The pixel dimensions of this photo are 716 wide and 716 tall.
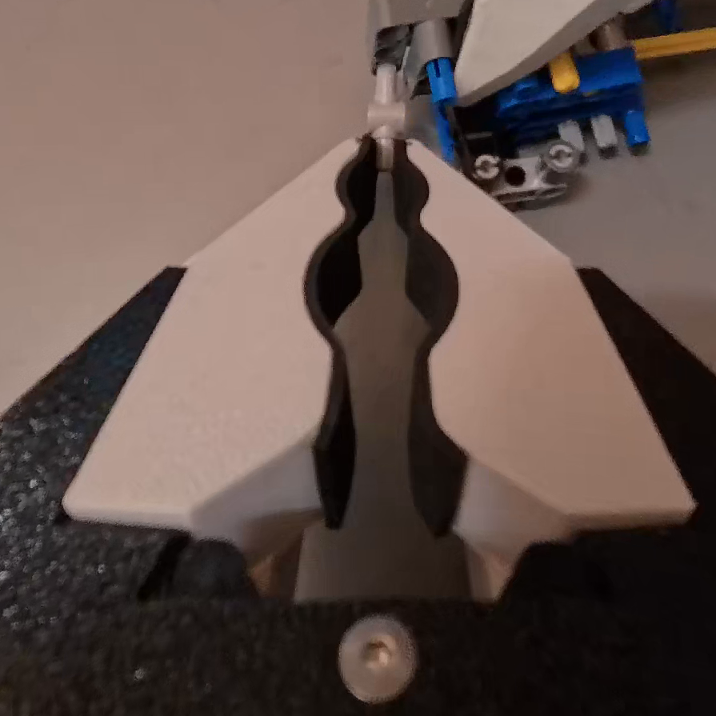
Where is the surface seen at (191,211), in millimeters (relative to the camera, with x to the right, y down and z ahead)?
(-41, -38, 157)

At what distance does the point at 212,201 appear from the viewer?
157 millimetres

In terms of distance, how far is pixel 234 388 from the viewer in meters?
0.080

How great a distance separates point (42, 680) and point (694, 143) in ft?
0.530

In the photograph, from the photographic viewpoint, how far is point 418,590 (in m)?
0.148

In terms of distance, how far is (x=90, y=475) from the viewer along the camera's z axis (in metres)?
0.073

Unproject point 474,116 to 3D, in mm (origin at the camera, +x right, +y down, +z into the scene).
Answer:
(26, -54, 132)

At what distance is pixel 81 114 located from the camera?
0.161 m

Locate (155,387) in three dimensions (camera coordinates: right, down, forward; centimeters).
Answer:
(-2.4, 0.2, 8.1)

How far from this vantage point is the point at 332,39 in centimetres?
15.8

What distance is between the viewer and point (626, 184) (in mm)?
150

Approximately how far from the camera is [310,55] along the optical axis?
0.518 ft

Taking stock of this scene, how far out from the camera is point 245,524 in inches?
2.82
